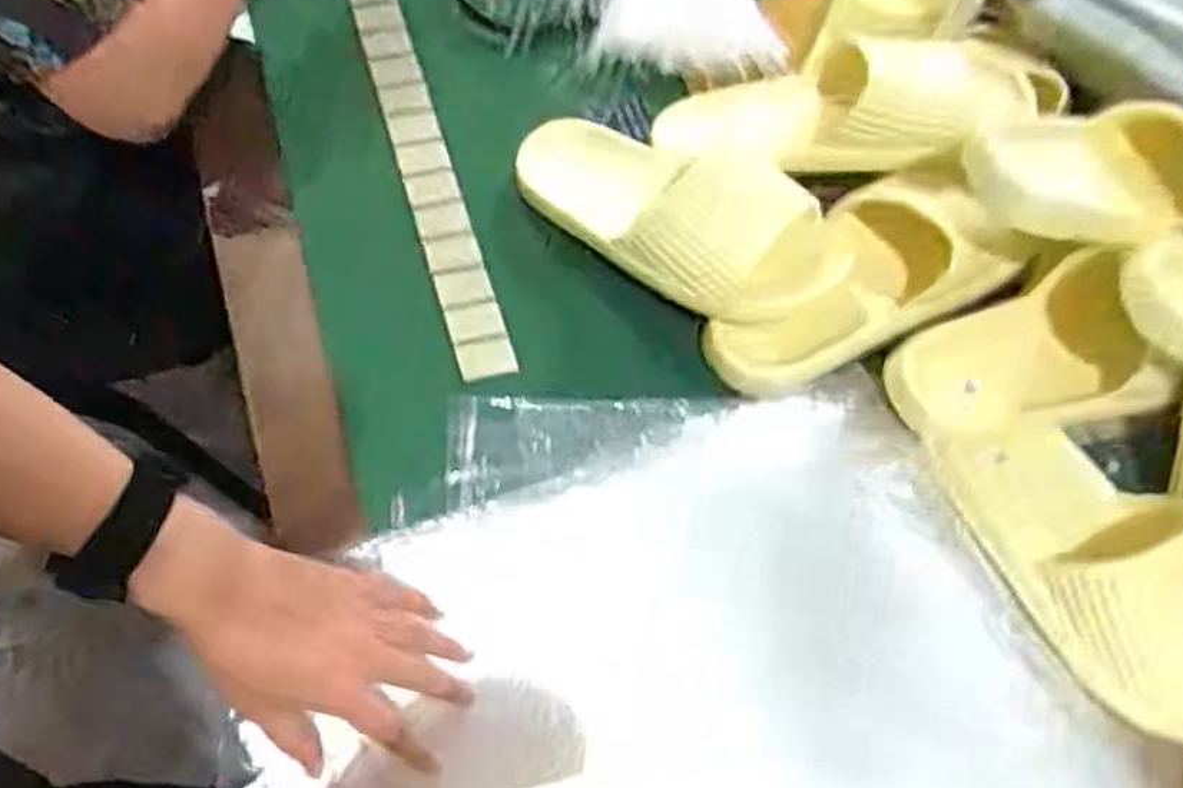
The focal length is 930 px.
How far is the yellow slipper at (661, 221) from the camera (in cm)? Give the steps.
Opposite edges: (515, 183), (852, 260)
True span across the line of sight ≈ 23.4 cm
Span in pixels = √((852 − 515)² + (260 − 183)²) = 346 px
Depth = focal length × true span / span in pixels = 930 × 23.4 / 346 = 62.9 cm
